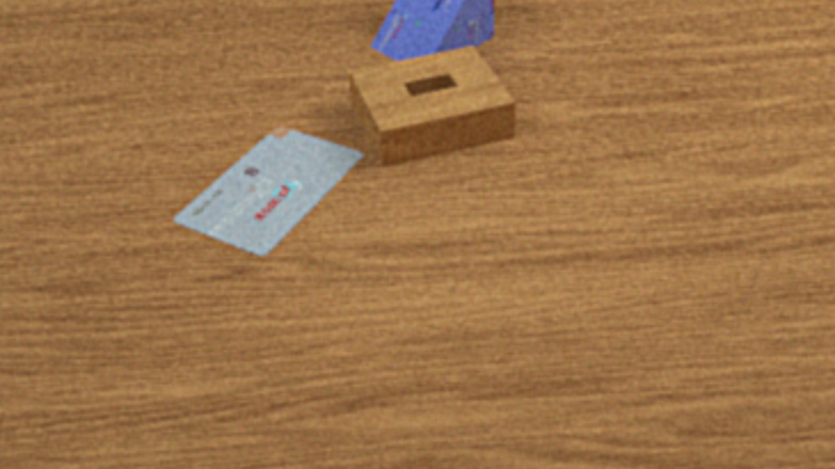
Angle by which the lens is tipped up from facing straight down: 48 deg
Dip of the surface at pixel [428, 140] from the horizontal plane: 90 deg
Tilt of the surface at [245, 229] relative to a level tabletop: 0 deg
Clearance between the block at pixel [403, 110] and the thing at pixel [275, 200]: 0.006 metres
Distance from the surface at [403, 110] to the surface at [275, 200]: 0.077 metres
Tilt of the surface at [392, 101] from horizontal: 1 deg
